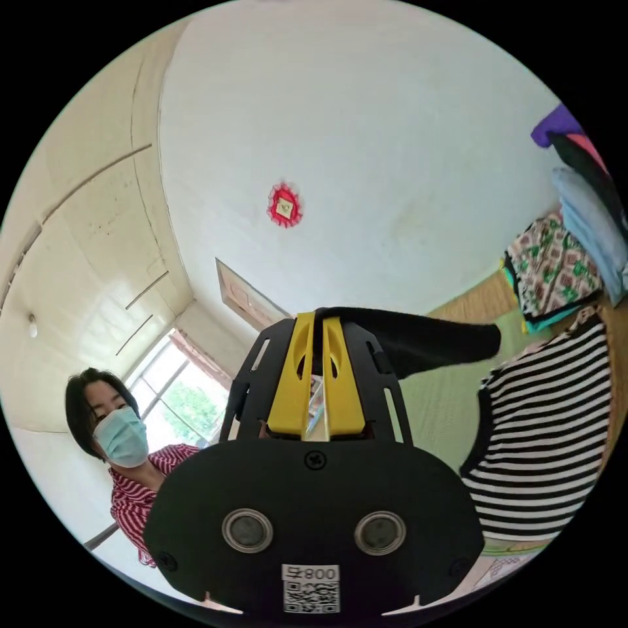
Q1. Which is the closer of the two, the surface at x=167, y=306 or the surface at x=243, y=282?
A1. The surface at x=243, y=282.

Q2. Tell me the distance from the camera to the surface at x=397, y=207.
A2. 0.8 m.

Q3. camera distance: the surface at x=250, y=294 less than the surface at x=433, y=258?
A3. Nope.

